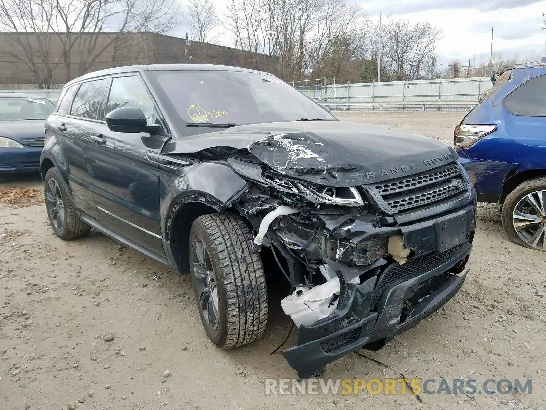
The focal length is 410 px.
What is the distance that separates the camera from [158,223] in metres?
2.97

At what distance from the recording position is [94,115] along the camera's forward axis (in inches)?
152

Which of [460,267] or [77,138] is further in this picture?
[77,138]

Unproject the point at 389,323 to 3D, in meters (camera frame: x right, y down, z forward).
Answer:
(0.62, 0.62, 2.15)

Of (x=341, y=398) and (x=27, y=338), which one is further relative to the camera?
(x=27, y=338)

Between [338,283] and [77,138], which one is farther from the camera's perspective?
[77,138]

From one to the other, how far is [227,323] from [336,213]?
3.17 feet

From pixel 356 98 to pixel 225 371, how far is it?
106ft

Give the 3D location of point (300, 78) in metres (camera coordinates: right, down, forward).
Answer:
(3.15, -14.44, 46.47)

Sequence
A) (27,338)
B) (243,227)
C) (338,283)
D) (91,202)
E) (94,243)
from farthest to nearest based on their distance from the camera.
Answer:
(94,243) → (91,202) → (27,338) → (243,227) → (338,283)

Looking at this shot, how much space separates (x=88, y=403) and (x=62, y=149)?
2.95m

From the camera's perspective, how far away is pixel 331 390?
2322 millimetres

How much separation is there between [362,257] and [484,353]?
4.21 ft

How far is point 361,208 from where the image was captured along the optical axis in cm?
204

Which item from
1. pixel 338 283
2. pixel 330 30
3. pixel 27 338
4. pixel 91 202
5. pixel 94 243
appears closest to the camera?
pixel 338 283

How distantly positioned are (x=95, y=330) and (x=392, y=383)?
83.5 inches

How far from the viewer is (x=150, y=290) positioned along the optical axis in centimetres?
358

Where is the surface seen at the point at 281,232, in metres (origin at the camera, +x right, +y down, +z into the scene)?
(0.05, 0.15, 2.21)

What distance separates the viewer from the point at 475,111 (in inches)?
173

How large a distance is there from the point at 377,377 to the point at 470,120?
3.11 meters

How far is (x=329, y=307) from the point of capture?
206 centimetres

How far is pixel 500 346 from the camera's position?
264 cm

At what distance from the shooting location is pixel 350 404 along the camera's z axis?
7.25ft
